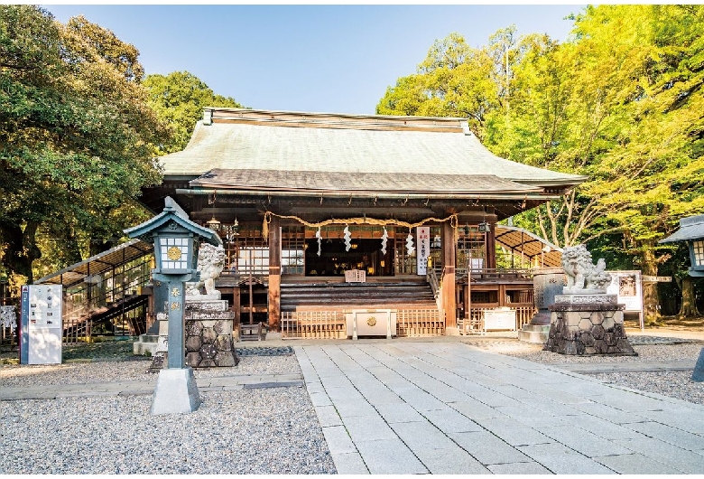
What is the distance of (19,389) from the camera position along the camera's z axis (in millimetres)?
6789

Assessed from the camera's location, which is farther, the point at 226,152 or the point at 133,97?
the point at 226,152

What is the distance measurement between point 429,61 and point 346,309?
2113 centimetres

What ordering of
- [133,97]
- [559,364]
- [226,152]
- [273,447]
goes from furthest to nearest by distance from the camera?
[226,152]
[133,97]
[559,364]
[273,447]

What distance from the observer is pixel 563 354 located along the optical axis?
9008mm

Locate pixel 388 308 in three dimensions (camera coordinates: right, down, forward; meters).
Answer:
(1.01, 1.90, 13.35)

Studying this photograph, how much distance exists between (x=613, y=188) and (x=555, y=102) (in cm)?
341

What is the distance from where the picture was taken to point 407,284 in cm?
1533

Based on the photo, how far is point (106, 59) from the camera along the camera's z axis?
19.3 meters

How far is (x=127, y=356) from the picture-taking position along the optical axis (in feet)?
33.8

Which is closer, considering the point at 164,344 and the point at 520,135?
the point at 164,344

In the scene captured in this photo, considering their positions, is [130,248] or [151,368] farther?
[130,248]

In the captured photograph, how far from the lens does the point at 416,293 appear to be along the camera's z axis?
14.8 m

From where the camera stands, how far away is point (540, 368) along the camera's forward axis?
7.53m

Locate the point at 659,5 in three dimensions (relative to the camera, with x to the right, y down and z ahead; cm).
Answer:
(1088, -826, 1714)

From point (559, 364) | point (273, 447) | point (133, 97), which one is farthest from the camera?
point (133, 97)

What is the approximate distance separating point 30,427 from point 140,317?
40.4ft

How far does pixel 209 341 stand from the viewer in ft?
27.2

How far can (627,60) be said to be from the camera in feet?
50.1

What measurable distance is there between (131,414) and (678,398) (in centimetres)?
615

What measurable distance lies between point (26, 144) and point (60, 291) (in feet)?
9.50

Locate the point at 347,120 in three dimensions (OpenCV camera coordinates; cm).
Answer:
(-21, -493, 2012)

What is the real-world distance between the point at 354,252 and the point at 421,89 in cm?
1251
